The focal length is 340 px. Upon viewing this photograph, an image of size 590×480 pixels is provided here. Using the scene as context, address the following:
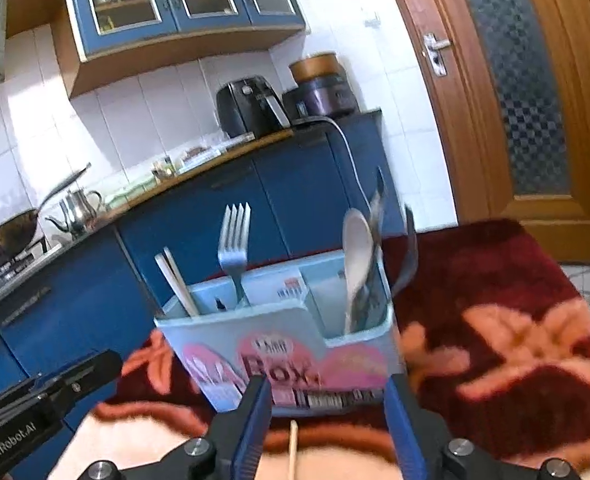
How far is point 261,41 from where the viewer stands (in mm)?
1501

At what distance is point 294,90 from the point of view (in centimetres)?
143.0

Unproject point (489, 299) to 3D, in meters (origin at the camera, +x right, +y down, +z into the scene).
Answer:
(0.191, 0.054, 0.291)

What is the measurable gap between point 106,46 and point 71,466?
44.71 inches

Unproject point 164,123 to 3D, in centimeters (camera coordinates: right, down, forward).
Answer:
(-56.1, -51.5, 132.0)

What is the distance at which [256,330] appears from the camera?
227 millimetres

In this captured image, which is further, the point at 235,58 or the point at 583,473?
the point at 235,58

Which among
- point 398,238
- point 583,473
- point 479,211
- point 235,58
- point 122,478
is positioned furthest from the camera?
point 235,58

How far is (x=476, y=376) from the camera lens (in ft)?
0.765

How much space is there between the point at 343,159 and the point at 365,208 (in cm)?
24.5

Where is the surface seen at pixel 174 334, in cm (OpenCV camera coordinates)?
(-10.1, 7.4, 25.9)

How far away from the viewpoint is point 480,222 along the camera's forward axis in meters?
0.460

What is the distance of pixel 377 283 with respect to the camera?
0.241 metres

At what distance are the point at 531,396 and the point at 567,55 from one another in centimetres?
131.1

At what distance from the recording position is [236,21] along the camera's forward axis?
1192 mm

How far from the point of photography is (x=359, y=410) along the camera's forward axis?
0.761ft

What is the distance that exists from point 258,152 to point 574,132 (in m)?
1.162

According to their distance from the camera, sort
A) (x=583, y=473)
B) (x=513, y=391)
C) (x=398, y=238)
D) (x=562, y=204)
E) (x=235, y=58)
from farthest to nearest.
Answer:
1. (x=235, y=58)
2. (x=562, y=204)
3. (x=398, y=238)
4. (x=513, y=391)
5. (x=583, y=473)

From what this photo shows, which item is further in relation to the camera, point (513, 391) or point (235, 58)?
point (235, 58)

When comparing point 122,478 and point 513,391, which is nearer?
point 122,478

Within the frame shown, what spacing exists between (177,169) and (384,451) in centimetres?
125.6

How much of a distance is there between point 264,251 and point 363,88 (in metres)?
0.975

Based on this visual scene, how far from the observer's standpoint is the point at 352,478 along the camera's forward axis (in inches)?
6.96
